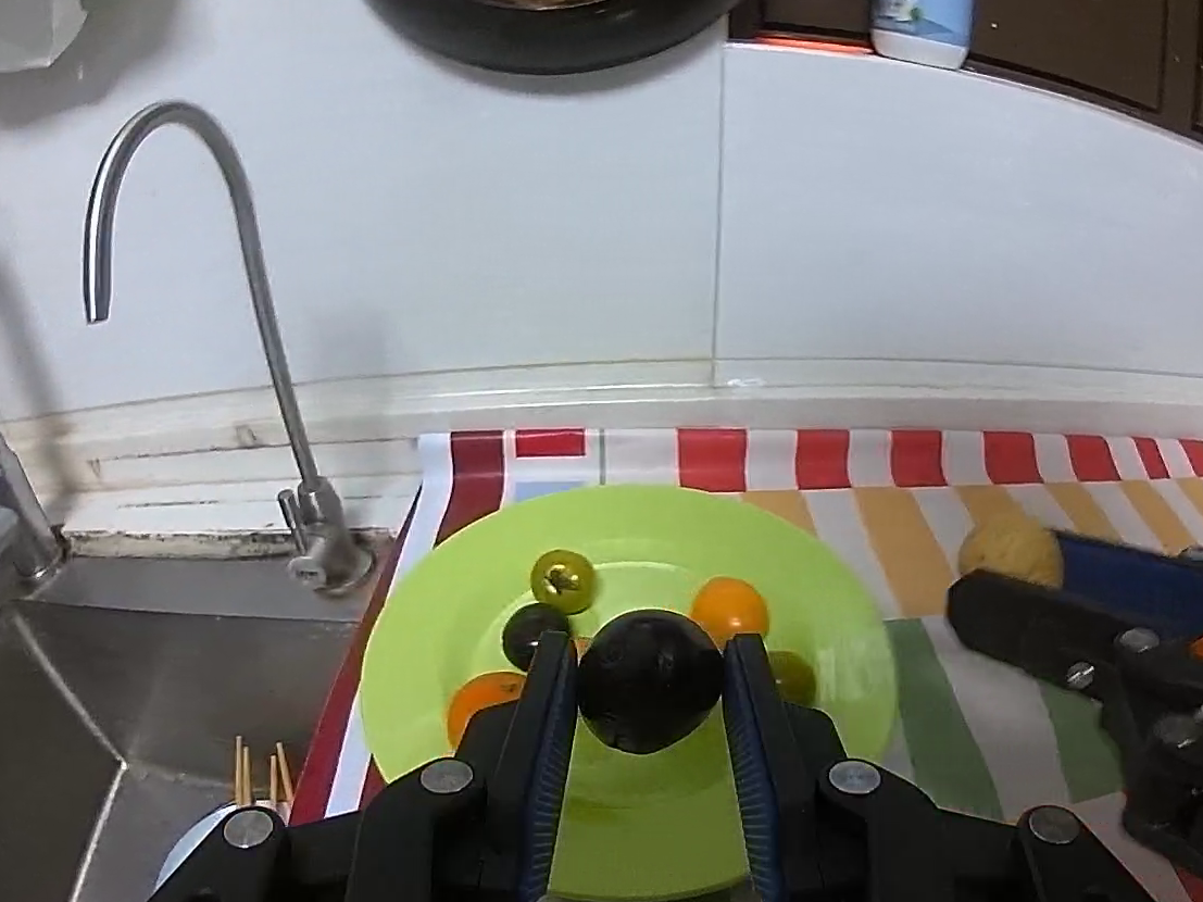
### At a 7 centimetres opening, is the dark round fruit at pixel 653,668 narrow enough for the gripper fingers?
Yes

### Against the dark round fruit at pixel 653,668, is the orange at pixel 725,605 farther from or nearer to the camera? Reply farther or closer.
Farther

### Assuming the dark round fruit at pixel 653,668 stays put, should the green plate at pixel 647,826 be carried down or up in the picture to reach it?
Up

### Which vertical direction in the frame gets the orange at pixel 725,605 over to the green plate at pixel 647,826?
Down

### To end up at the dark round fruit at pixel 653,668, does the green plate at pixel 647,826 have to move farther from the camera or closer to it?
Closer

